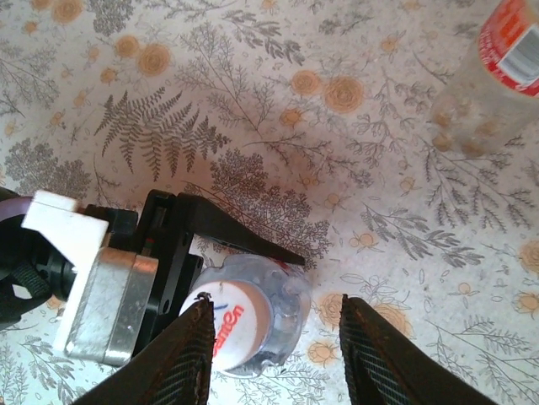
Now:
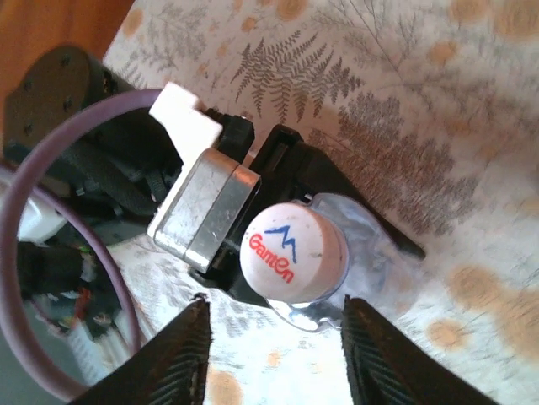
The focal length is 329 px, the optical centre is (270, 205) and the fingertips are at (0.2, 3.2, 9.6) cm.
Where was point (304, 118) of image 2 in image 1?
[178, 173]
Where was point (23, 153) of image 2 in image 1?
out of view
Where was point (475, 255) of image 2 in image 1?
[335, 282]
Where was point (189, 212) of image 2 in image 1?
[98, 315]
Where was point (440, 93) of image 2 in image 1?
[294, 150]
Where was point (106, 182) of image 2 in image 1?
out of view
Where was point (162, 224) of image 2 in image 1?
[72, 336]
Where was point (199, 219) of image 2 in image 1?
[111, 319]
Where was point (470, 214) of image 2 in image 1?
[327, 250]
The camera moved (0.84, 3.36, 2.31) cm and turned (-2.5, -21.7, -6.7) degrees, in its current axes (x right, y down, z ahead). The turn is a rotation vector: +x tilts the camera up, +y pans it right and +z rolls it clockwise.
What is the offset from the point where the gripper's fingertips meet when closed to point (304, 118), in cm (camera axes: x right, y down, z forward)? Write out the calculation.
Same point in image 1: (178, 173)
Lens distortion: small
With the camera's turn undone = (178, 173) rotated by (2.5, 21.7, 6.7) degrees = (310, 156)
Disparity in y = 156 - 118 = 38 px
Pixels from centre = 156 - 205 = -49 px
Depth = (focal length * move down - pixels from centre * move ahead) / disparity = (329 * 3.36 - (-49) * 2.31) / 38 = (1105.44 - (-113.19)) / 38 = 1218.63 / 38 = 32.1 cm
Right of the camera = (x - centre x) * depth / focal length = (304 - 270) * 32.1 / 329 = 3.3 cm
Down from the camera = (y - centre y) * depth / focal length = (118 - 205) * 32.1 / 329 = -8.5 cm
Offset = (right, down, depth) - fingertips = (3.3, -8.5, 32.1) - (0.2, 3.2, 9.6) = (3.1, -11.7, 22.5) cm
Is that point where the fingertips would close? no
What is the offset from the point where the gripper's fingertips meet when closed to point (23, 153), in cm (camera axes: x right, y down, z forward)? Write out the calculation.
Same point in image 1: out of view, so can't triangulate
Depth ~ 16.7 cm
Right of the camera ~ -12.8 cm
Down from the camera ~ -2.7 cm
Offset = (right, down, depth) - fingertips = (-12.8, -2.7, 16.7) - (0.2, 3.2, 9.6) = (-13.0, -5.9, 7.1) cm
Is that point where the fingertips would close? no
